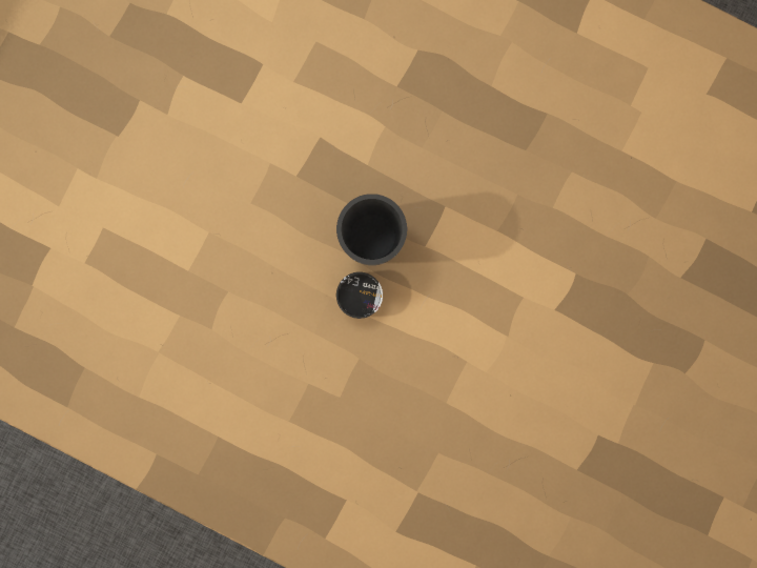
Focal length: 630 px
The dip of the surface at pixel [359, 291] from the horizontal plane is 0°.
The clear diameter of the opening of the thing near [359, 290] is 3.8 centimeters.
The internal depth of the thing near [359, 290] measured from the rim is 1.4 centimeters.
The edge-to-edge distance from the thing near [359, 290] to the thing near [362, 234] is 0.7 centimeters.
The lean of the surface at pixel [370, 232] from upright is 90°.
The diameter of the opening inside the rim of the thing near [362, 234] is 4.9 centimeters.
